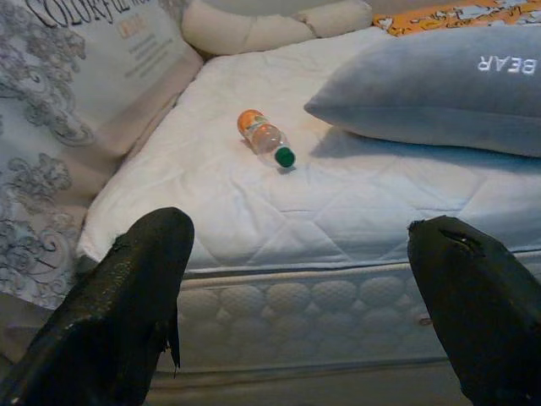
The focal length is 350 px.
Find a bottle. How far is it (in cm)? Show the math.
Location: (267, 141)
Edge pixels: (254, 151), (277, 129)
Apparent size = √((277 − 254)² + (151 − 129)²) = 32 px
Real size ≈ 5.6 cm
Depth = focal length × real size ÷ apparent size = 350 × 5.6 ÷ 32 = 61.2 cm
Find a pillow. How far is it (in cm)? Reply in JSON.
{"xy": [459, 88], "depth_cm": 45.1}
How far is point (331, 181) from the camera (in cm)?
53.4
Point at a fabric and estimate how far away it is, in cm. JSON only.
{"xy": [93, 72], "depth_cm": 73.5}
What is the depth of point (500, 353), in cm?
6.3
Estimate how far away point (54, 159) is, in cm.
57.4
